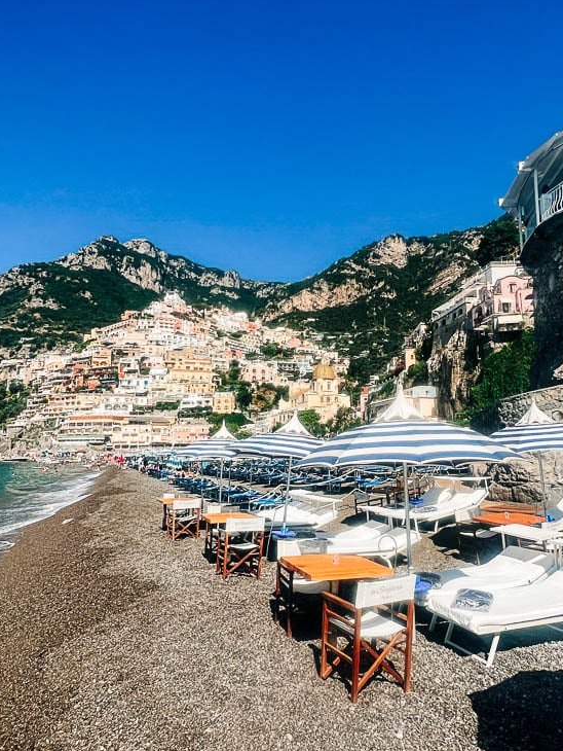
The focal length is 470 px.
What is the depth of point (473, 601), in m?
4.58
